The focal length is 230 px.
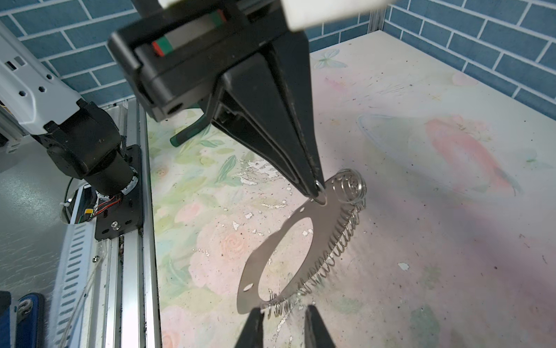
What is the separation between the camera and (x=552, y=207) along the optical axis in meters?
0.325

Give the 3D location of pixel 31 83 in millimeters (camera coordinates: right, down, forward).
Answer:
(-289, -98, 278)

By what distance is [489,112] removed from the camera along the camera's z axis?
454 mm

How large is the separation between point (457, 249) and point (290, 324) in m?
0.232

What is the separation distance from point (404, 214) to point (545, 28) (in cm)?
42.3

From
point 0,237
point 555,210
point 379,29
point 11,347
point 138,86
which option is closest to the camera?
point 138,86

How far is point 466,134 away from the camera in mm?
427

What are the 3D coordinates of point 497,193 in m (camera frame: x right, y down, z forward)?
(0.325, 0.027, 0.347)

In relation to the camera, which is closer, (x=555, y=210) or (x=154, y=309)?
(x=154, y=309)

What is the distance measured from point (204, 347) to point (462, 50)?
74.7cm

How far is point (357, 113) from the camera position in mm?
491

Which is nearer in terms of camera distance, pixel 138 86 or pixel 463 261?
pixel 138 86

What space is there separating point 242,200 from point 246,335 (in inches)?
12.44

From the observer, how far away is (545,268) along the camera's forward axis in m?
0.278

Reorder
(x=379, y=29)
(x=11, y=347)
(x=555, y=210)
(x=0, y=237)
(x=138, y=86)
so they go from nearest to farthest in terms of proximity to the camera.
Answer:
(x=138, y=86)
(x=11, y=347)
(x=555, y=210)
(x=0, y=237)
(x=379, y=29)

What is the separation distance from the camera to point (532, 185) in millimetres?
349

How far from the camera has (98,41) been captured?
545mm

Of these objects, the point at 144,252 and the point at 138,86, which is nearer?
the point at 138,86

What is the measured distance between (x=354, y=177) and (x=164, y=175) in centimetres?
39.7

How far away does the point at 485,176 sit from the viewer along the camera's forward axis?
1.202ft

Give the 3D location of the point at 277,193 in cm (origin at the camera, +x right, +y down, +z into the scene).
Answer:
(-0.1, 3.1, 38.8)

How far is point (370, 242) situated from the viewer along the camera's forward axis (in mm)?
321

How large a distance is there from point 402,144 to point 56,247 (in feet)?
1.984
